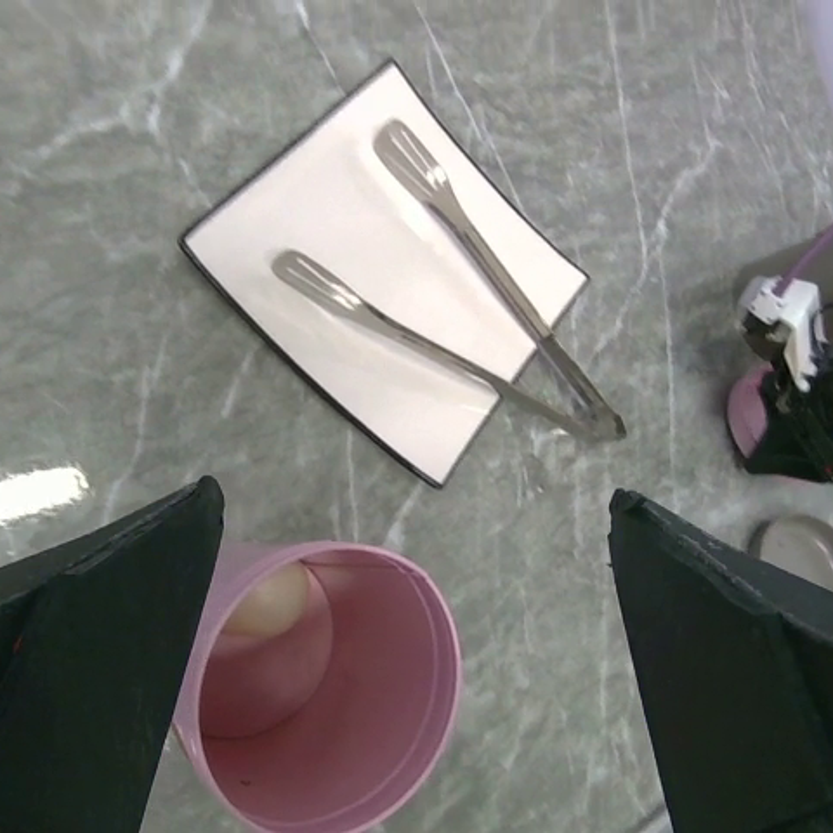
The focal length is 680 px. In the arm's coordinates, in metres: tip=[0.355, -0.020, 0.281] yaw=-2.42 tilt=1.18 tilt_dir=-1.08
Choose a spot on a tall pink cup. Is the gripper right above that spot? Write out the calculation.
Tall pink cup: at (313, 728)
Going straight down, the gripper lands at: (206, 551)
Gap right in the image ≈ 0.055 m
Gap up in the image ≈ -0.089 m
Image right, in the arm's axes = (cos(yaw), sin(yaw)) = (cos(-2.42), sin(-2.42)) = (-0.751, -0.661)
Image up, in the arm's axes = (-sin(yaw), cos(yaw)) = (0.661, -0.751)
Move = gap right × image right + gap up × image up = 0.055 × (-0.751, -0.661) + (-0.089) × (0.661, -0.751) = (-0.100, 0.030) m
New position = tip + move = (0.355, -0.020) + (-0.100, 0.030) = (0.255, 0.010) m
Distance to move = √((-0.100)² + 0.030²) = 0.104 m
Lined up (within 0.02 m)? 0.104 ≥ 0.02, so no
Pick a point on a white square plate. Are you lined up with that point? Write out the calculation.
White square plate: at (325, 200)
Going straight down, the gripper lands at: (206, 551)
Gap right in the image ≈ 0.051 m
Gap up in the image ≈ 0.224 m
Image right, in the arm's axes = (cos(yaw), sin(yaw)) = (cos(-2.42), sin(-2.42)) = (-0.751, -0.661)
Image up, in the arm's axes = (-sin(yaw), cos(yaw)) = (0.661, -0.751)
Move = gap right × image right + gap up × image up = 0.051 × (-0.751, -0.661) + 0.224 × (0.661, -0.751) = (0.110, -0.202) m
New position = tip + move = (0.355, -0.020) + (0.110, -0.202) = (0.465, -0.222) m
Distance to move = √(0.110² + (-0.202)²) = 0.230 m
Lined up (within 0.02 m)? 0.230 ≥ 0.02, so no
